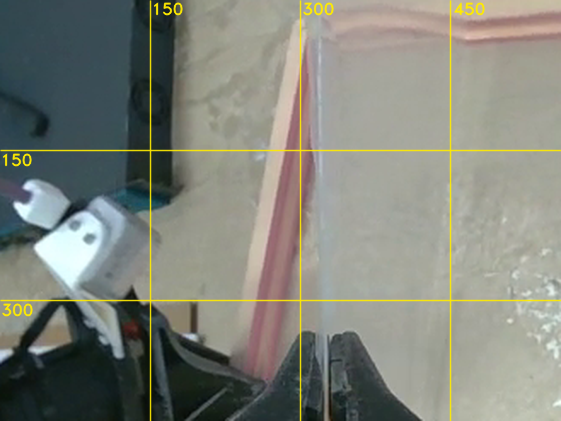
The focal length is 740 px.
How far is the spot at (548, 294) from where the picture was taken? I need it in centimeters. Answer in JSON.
{"answer_cm": 36.9}
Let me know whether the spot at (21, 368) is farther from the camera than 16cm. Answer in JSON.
{"answer": true}
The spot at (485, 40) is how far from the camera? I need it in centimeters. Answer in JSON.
{"answer_cm": 42.7}
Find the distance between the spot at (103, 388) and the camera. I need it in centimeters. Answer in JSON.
{"answer_cm": 38.0}
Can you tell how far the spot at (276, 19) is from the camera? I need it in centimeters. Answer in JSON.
{"answer_cm": 55.1}
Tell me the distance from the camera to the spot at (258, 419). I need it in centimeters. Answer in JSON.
{"answer_cm": 9.5}
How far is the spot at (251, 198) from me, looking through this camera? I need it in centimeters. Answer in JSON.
{"answer_cm": 53.1}
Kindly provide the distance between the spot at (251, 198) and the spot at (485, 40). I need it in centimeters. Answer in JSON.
{"answer_cm": 19.5}
